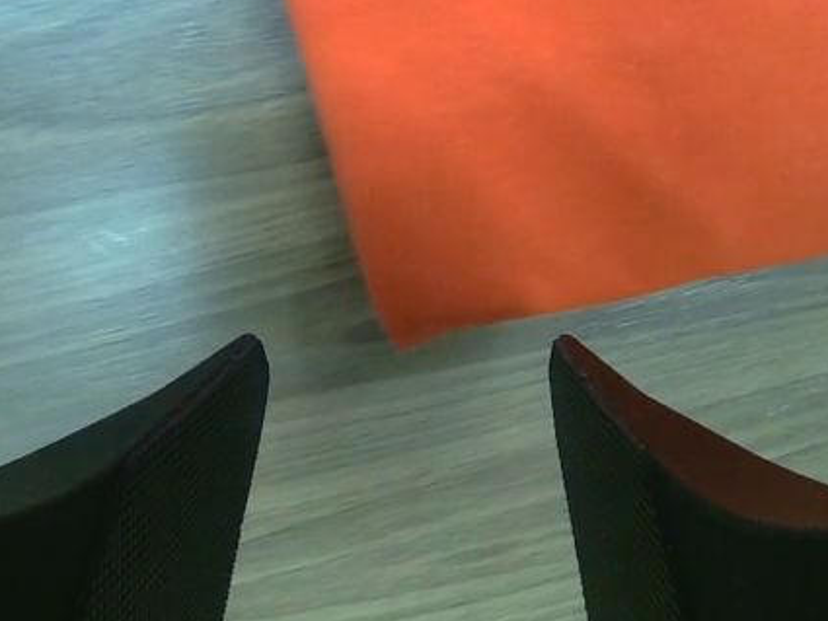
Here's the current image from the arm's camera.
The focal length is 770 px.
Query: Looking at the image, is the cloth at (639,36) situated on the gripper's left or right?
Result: Looks like right.
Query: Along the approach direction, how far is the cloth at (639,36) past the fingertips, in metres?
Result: Roughly 0.045 m.
